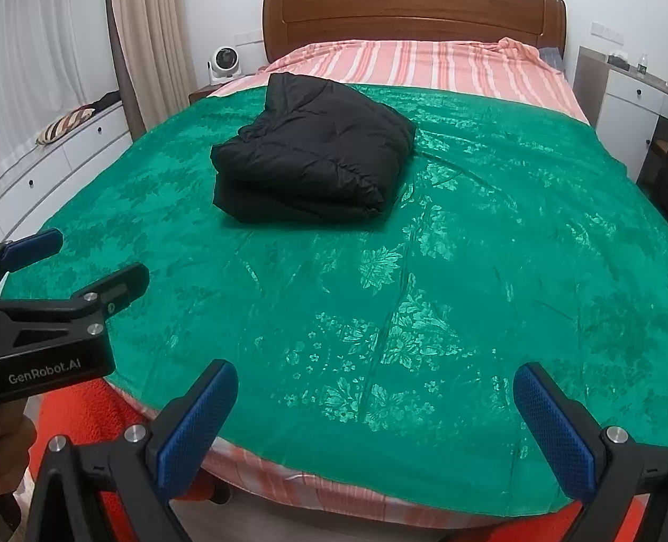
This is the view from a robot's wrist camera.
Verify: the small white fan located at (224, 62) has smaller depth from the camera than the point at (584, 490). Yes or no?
No.
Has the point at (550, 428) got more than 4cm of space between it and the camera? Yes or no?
Yes.
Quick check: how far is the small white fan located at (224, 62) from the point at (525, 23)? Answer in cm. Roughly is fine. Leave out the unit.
192
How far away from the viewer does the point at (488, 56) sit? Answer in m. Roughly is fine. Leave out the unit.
1.27
